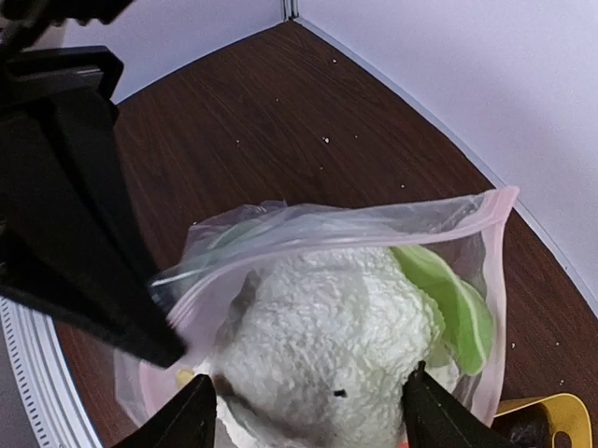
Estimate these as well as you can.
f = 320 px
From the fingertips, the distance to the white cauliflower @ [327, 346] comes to 0.019 m.
